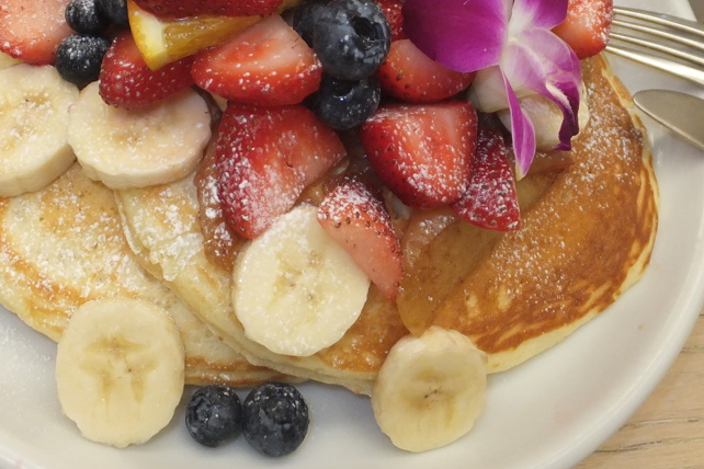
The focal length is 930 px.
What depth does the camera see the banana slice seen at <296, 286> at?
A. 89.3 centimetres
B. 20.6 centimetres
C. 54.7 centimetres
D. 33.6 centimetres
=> B.
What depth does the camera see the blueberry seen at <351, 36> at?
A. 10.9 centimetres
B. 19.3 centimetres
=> B.
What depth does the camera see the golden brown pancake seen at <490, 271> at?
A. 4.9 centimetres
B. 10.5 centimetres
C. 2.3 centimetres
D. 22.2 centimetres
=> D.
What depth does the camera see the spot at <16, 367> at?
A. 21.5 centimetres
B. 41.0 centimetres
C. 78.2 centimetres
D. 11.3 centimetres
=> A.
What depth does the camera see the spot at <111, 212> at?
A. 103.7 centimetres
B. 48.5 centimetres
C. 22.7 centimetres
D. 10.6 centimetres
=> C.
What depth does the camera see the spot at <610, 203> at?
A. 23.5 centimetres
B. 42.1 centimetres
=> A.
